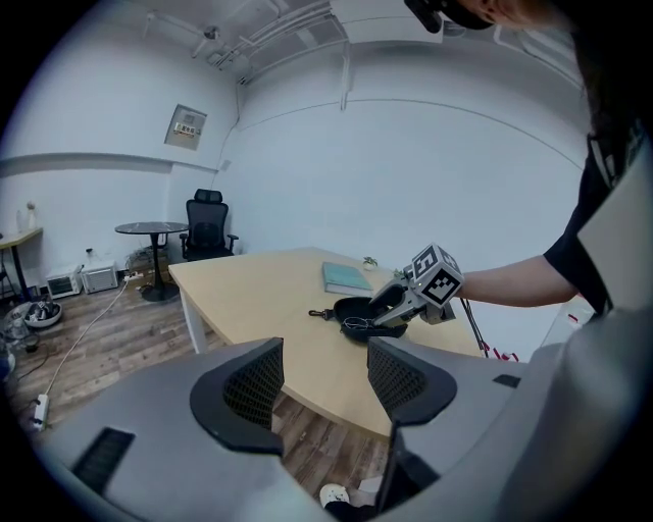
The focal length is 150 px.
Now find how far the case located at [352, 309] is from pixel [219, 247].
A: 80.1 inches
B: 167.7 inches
A

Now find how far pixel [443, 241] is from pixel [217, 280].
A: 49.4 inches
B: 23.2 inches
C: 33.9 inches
A

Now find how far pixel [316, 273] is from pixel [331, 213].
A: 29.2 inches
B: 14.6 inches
A

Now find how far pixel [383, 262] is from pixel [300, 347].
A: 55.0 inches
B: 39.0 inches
B

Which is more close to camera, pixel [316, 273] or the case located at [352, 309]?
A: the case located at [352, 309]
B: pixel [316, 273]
A

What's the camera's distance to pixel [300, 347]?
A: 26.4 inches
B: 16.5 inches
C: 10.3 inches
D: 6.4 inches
C

